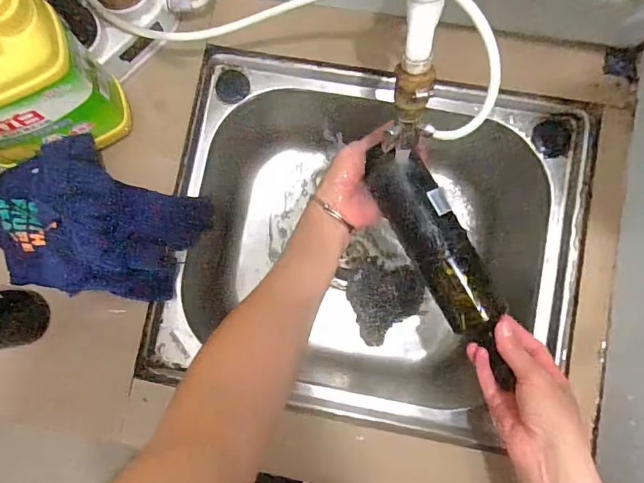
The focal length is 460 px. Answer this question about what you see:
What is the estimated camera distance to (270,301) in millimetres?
404

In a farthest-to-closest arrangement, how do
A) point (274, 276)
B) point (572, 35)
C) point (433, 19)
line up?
1. point (572, 35)
2. point (274, 276)
3. point (433, 19)

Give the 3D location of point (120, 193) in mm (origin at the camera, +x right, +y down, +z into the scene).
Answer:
(-215, -51, 477)

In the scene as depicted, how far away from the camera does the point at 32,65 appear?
1.066 feet

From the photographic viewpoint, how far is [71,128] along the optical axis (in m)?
0.417

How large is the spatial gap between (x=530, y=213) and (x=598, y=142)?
0.102 m

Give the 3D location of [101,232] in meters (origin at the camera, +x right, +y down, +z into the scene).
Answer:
(-0.231, -0.010, 0.469)

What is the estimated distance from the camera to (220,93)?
0.530 m

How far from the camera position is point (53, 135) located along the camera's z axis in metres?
0.412

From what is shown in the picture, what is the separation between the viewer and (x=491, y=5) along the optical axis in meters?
0.504

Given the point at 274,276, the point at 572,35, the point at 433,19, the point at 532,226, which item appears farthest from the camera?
the point at 532,226

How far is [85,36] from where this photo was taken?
438 millimetres

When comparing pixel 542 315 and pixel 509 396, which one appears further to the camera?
pixel 542 315

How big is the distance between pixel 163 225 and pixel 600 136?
1.558 ft

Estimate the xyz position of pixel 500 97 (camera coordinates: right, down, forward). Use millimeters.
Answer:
(199, -162, 539)

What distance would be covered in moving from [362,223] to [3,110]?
338 millimetres

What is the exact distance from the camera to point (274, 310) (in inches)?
15.75

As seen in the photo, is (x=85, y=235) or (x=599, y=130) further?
(x=599, y=130)

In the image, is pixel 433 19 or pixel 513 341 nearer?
pixel 433 19

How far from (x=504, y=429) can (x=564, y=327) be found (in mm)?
143

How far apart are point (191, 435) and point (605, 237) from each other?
17.62 inches

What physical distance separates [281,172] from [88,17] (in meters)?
0.325

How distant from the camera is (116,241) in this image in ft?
1.568
